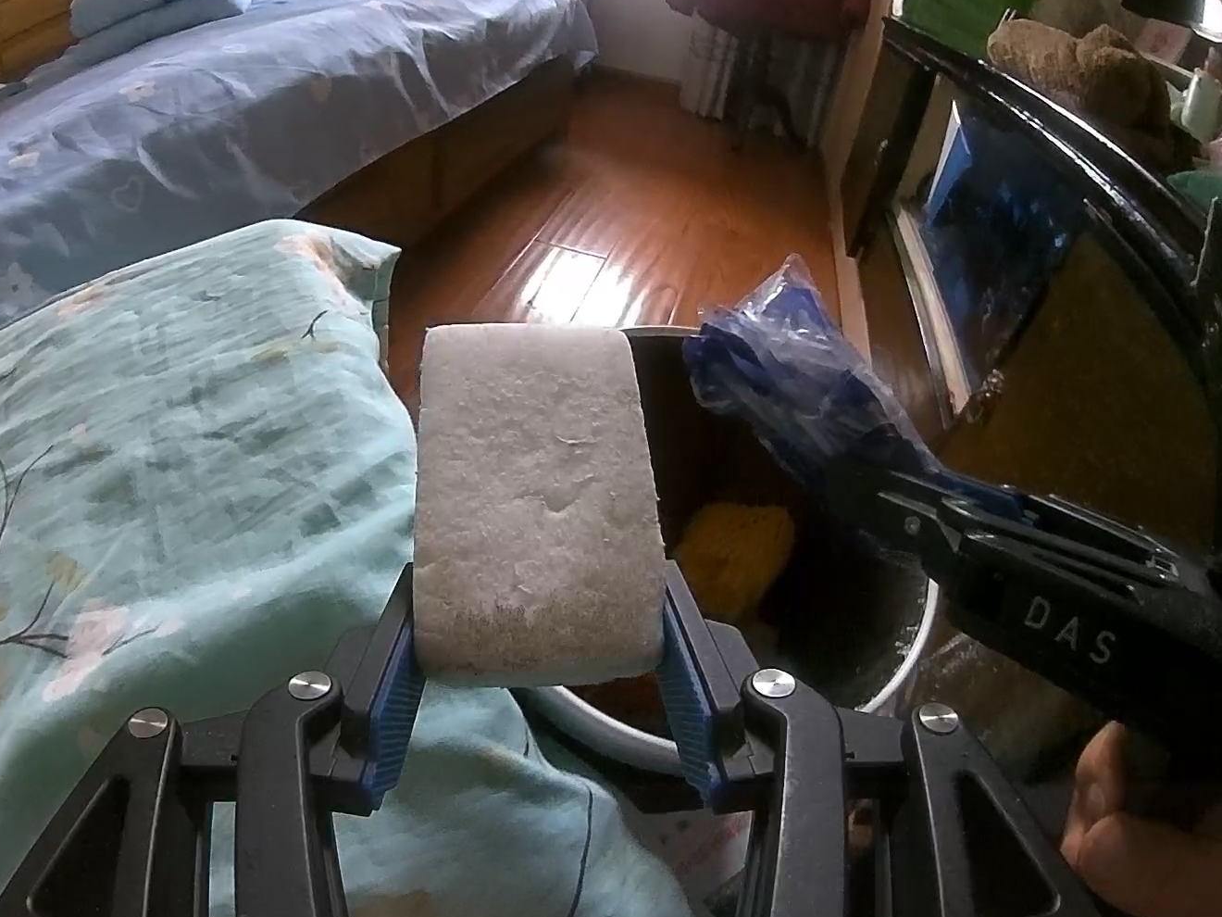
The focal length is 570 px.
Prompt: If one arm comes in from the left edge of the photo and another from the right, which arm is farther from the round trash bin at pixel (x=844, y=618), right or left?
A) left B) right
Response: A

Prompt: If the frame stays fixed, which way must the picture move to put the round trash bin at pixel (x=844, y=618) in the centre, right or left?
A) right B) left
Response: B

